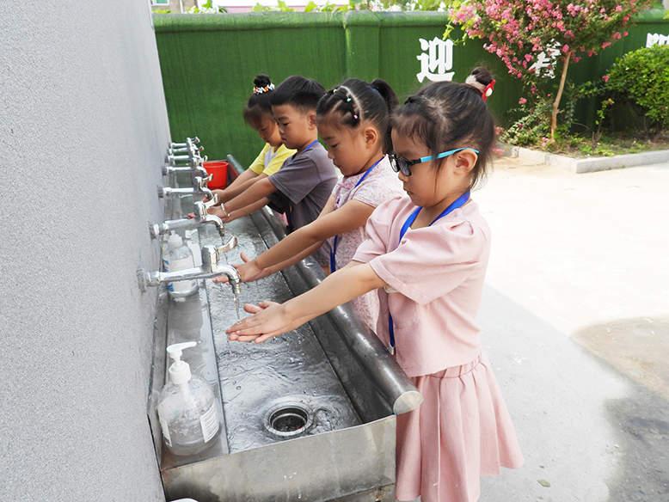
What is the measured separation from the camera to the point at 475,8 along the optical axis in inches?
281

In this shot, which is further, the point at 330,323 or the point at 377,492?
the point at 330,323

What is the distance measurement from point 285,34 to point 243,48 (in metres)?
0.65

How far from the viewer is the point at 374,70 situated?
731 centimetres

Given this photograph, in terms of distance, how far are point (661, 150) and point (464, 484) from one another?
25.9 ft

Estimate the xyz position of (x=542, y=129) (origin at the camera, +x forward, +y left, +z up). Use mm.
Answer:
(7734, -3486, 2042)

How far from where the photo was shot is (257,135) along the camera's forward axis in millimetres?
7027

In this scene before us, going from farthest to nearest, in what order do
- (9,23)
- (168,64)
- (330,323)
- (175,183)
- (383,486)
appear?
(168,64)
(175,183)
(330,323)
(383,486)
(9,23)

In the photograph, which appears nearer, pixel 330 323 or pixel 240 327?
pixel 240 327

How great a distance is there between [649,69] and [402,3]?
4.56m

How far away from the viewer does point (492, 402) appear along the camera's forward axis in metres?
1.26

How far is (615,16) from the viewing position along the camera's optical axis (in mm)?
6359

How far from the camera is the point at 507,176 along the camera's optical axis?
6594 mm

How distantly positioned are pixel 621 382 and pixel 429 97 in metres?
1.93

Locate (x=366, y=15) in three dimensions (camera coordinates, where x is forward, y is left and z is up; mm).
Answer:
(6934, -485, 3552)

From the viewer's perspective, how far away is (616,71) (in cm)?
771

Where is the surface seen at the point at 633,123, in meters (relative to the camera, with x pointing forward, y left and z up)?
(8.58, -5.56, 2.38)

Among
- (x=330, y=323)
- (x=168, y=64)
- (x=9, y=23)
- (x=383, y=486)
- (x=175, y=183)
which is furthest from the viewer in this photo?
(x=168, y=64)

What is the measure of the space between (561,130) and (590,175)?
1584 millimetres

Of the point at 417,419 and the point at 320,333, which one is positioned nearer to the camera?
the point at 417,419

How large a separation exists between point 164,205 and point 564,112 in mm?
7940

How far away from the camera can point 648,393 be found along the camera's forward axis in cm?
218

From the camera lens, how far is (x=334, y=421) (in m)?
1.13
